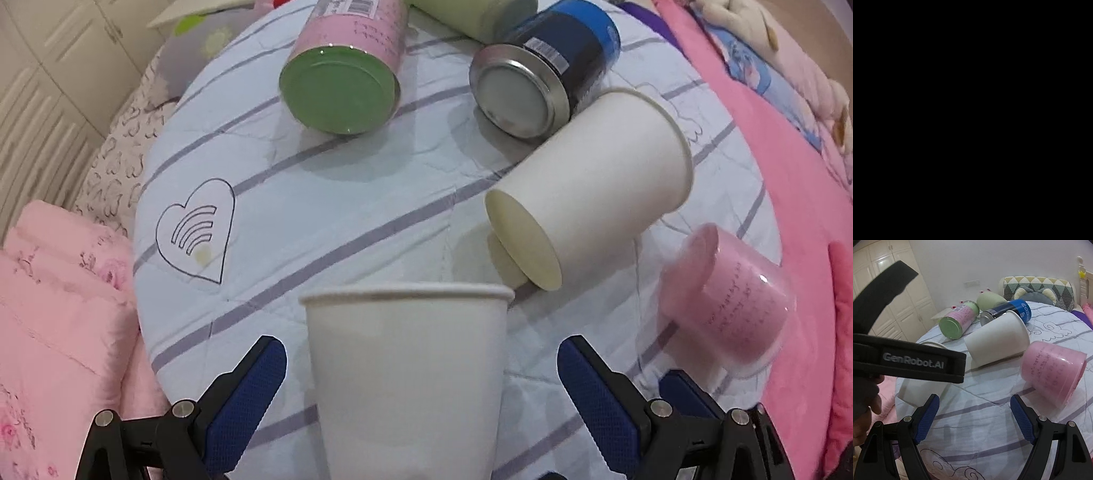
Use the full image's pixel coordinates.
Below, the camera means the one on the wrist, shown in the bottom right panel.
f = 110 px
Relative to the camera, the surface at 959,297 is deeper than the pink cup seen at 1054,371 by 137 centimeters.
Relative to the camera, the surface at 942,298 is deeper than the surface at 914,432 by 156 centimeters.
Relative to the camera, the surface at 1013,388 is deeper than the surface at 1040,391 by 3 centimeters.
Relative to the camera, the surface at 1027,338 is deeper than the surface at 1053,386 by 6 centimeters.
The pink cup seen at 1054,371 lies at a distance from the surface at 1027,338 of about 7 centimeters.
